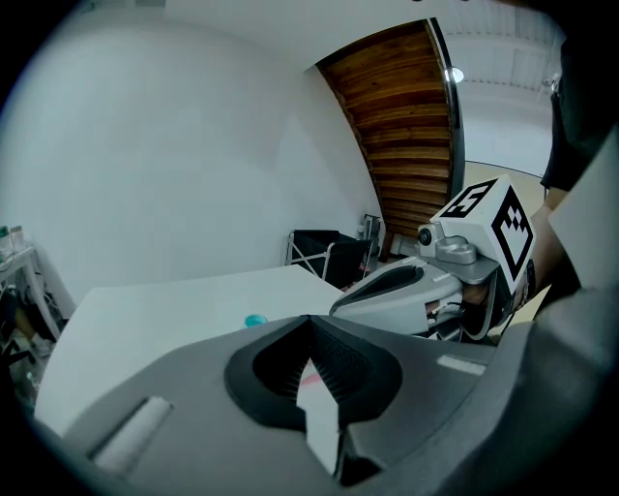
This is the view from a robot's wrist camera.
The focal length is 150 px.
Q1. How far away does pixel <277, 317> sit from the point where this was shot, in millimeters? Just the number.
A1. 337

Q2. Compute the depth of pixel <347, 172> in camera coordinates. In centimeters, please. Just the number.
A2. 181

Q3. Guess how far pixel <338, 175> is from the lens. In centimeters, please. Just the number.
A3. 171

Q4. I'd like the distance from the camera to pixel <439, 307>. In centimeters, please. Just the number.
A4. 8

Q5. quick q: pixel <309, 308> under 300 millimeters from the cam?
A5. No

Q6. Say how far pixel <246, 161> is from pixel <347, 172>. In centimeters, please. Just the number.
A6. 134

